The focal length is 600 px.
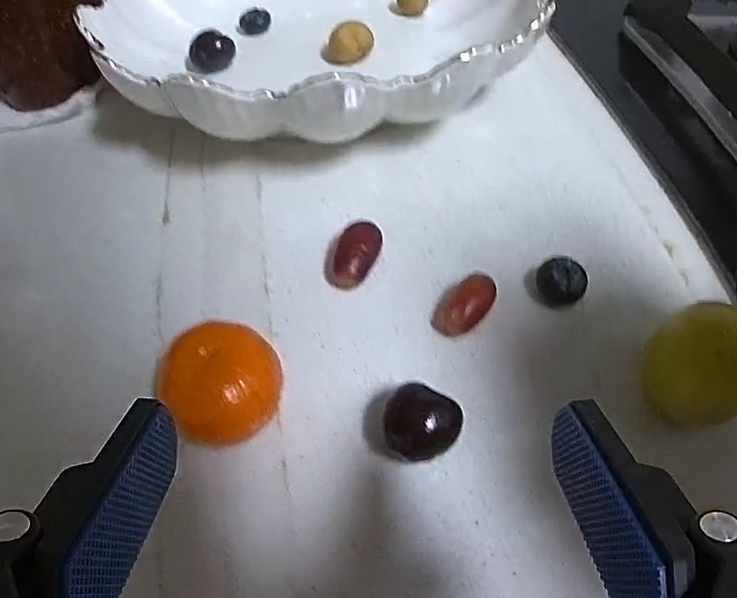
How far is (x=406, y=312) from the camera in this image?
0.815ft

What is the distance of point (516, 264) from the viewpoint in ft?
0.856

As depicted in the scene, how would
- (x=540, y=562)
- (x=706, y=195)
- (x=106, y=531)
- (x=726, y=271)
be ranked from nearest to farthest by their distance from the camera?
(x=106, y=531) → (x=540, y=562) → (x=726, y=271) → (x=706, y=195)

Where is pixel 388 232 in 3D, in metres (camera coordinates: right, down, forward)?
(0.009, -0.031, 0.275)

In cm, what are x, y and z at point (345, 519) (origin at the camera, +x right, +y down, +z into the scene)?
(-0.8, 7.7, 19.9)

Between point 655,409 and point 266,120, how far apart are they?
0.678 feet

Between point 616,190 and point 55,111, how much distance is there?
34.4 cm

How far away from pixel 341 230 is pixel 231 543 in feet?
0.488

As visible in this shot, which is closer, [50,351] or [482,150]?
[50,351]

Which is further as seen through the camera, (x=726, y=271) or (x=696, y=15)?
(x=696, y=15)

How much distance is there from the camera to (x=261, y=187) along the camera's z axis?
295 millimetres

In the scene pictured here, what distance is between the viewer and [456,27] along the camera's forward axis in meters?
0.361

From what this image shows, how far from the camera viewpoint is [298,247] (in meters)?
0.271

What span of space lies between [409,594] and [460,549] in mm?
23

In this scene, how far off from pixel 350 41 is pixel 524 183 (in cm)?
13.4

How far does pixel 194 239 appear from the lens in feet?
0.906

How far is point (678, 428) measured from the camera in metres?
0.210

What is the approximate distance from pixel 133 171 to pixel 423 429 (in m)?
0.218

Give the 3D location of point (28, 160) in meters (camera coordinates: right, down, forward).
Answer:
(-0.212, -0.082, 0.320)

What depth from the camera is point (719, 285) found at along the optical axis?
9.78 inches

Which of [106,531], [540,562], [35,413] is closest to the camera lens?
[106,531]

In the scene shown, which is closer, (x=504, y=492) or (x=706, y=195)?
(x=504, y=492)

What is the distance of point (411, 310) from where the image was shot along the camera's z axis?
0.817 feet
